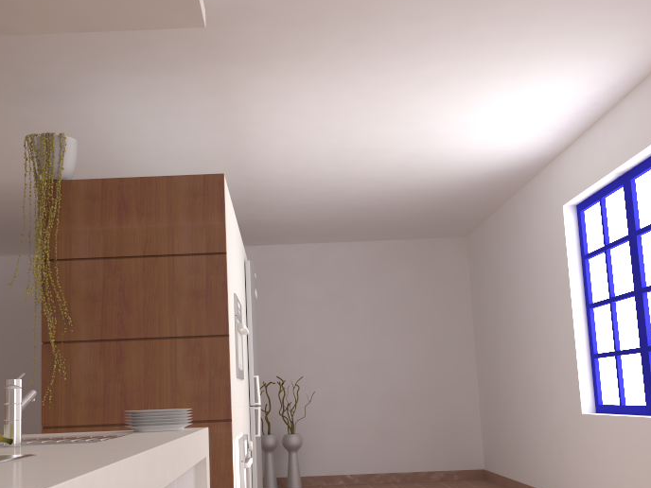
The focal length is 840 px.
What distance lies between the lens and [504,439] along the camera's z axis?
303 inches

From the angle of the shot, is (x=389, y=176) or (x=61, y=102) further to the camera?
(x=389, y=176)

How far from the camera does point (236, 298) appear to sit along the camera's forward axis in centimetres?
454

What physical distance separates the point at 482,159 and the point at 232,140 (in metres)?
1.84

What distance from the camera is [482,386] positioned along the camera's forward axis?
851 cm

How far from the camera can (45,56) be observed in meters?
3.84

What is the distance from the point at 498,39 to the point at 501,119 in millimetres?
1214

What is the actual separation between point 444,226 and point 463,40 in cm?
447

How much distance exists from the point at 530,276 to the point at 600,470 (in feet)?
5.94

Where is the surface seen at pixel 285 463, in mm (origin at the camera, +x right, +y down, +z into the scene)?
(-408, 2238, 8457)

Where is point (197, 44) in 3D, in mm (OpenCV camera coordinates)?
(-584, -905, 3822)

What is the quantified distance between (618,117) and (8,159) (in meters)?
3.76

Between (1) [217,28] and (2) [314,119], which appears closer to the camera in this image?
(1) [217,28]

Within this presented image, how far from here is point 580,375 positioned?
5.75 meters

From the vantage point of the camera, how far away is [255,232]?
320 inches

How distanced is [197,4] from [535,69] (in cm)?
198

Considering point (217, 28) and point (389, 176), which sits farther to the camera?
point (389, 176)

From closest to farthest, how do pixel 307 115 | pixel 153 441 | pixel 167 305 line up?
1. pixel 153 441
2. pixel 167 305
3. pixel 307 115

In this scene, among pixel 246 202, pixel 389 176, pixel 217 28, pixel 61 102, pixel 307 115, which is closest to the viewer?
pixel 217 28

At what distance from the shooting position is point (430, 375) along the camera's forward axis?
869cm

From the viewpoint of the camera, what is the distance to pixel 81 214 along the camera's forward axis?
4.05 m

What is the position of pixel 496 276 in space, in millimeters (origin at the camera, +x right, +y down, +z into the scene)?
(1567, 303, 7819)

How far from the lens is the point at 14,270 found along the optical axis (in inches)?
342
